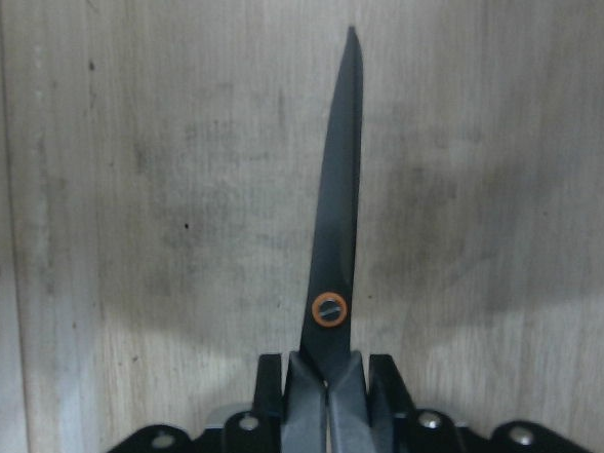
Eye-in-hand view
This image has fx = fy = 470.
**Which way in the onboard image, up or down, gets the tool pointing at the blade seen at (324, 346)?**
Up.

